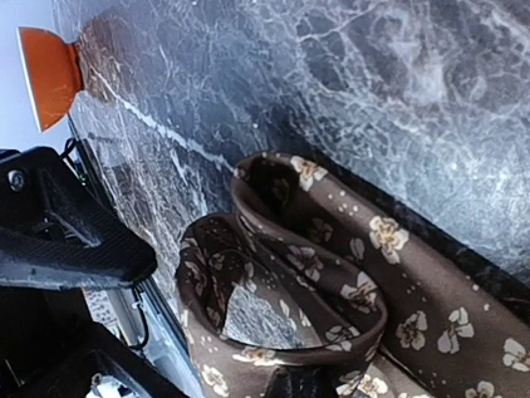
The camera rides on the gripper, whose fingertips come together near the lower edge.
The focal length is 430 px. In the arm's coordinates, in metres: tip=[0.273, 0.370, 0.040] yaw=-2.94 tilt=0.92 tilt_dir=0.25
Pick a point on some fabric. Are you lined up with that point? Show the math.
Fabric: at (383, 313)
Going straight down, the gripper lands at: (350, 352)
Offset right in the picture: about 0.005 m
Offset up in the picture: about 0.015 m
Picture right, in the arm's axes = (cos(yaw), sin(yaw)) = (cos(-2.94), sin(-2.94)) = (-0.980, -0.200)
Picture up, in the arm's axes = (-sin(yaw), cos(yaw)) = (0.200, -0.980)
Move = offset right * picture right + offset up * picture up = 0.005 * (-0.980, -0.200) + 0.015 * (0.200, -0.980) = (-0.002, -0.016) m
Goal = tip + move = (0.273, 0.370) + (-0.002, -0.016) = (0.271, 0.354) m
Distance to move = sqrt((-0.002)^2 + (-0.016)^2) = 0.016 m
Lined up (within 0.02 m)? 0.016 < 0.02, so yes
